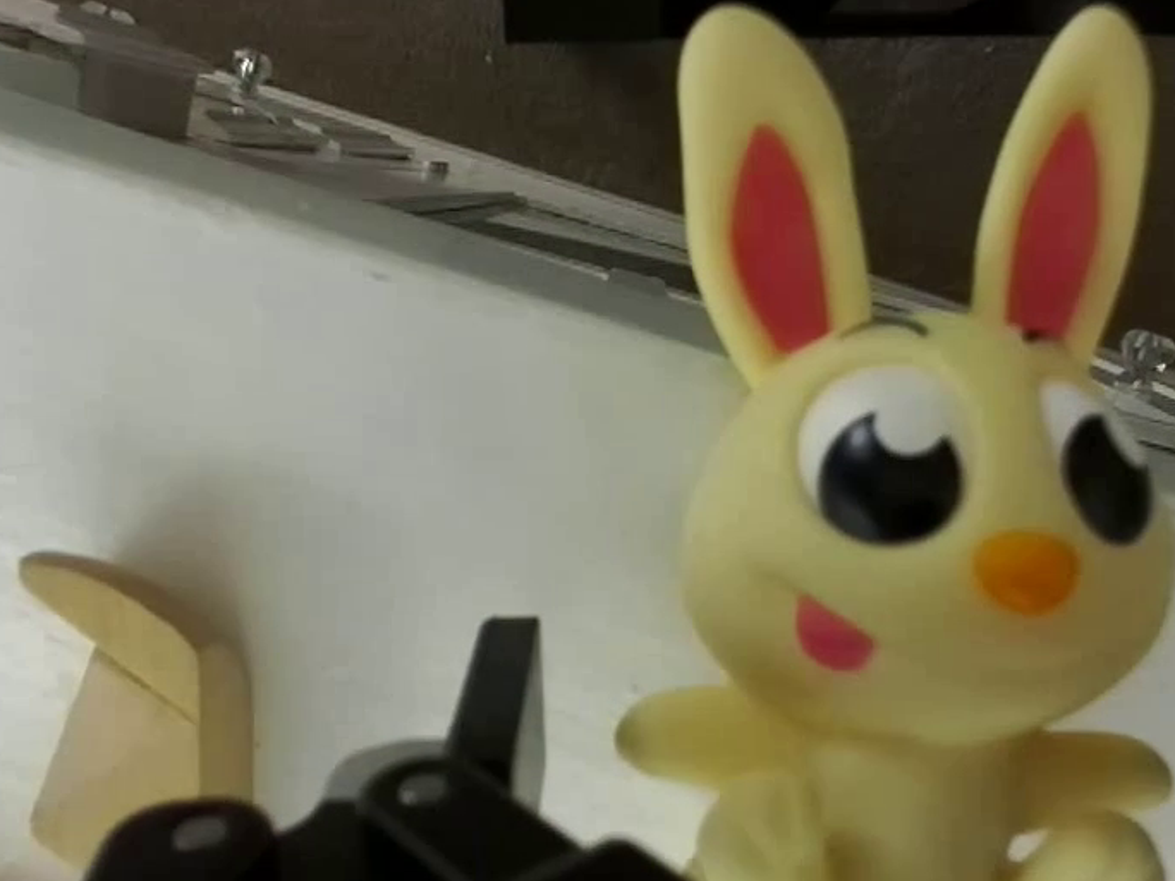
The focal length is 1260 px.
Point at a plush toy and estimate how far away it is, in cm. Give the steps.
Pixel: (928, 591)
Opposite edges: (704, 471), (1154, 486)
Span in the image = √((1154 − 704)² + (486 − 471)²) = 450 px
Physical span ≈ 4.8 cm
Distance = focal length × physical span ÷ span in the image = 1260 × 4.8 ÷ 450 = 13.4 cm
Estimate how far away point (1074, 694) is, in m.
0.132
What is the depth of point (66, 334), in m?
0.168
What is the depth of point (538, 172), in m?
1.145
